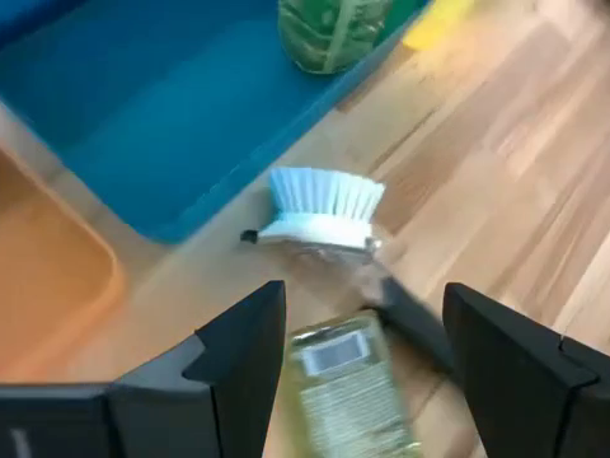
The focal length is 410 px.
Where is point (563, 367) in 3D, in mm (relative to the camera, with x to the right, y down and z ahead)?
(40, 21, 61)

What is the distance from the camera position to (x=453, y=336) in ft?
0.32

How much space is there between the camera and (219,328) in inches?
3.03

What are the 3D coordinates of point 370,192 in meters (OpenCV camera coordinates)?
(0.041, -0.023, 0.255)

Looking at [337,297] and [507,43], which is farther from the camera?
[507,43]

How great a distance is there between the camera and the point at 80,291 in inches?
9.70

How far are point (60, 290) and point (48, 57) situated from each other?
0.15 metres

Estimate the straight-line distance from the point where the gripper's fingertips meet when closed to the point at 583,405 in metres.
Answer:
0.06

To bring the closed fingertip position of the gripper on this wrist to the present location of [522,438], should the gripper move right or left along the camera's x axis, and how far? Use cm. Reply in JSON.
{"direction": "right", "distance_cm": 2.0}

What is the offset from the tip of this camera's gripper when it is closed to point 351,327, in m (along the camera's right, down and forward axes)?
(0.005, 0.029, 0.097)

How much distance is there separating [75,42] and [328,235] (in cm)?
21.8

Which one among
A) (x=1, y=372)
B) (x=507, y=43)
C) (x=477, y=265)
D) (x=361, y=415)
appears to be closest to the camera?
(x=361, y=415)

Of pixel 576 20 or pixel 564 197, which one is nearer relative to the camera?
pixel 564 197

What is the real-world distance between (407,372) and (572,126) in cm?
27.1

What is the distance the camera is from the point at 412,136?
0.32m

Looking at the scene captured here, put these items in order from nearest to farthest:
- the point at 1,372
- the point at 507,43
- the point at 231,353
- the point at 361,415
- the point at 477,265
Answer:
the point at 231,353 < the point at 361,415 < the point at 1,372 < the point at 477,265 < the point at 507,43

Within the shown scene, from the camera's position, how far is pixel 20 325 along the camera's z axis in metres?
0.24

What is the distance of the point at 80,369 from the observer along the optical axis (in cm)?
23.5

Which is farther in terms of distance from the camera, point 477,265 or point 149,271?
point 477,265

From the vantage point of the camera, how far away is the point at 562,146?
347 mm

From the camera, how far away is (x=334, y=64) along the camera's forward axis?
0.30 meters

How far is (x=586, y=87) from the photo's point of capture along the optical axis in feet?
1.22

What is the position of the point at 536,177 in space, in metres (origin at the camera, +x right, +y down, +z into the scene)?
(0.195, -0.043, 0.332)

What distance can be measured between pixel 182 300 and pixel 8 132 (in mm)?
148

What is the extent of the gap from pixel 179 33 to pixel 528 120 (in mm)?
294

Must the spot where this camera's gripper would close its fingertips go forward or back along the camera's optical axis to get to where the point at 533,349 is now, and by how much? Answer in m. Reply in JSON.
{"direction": "back", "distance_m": 0.042}

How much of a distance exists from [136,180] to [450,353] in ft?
0.74
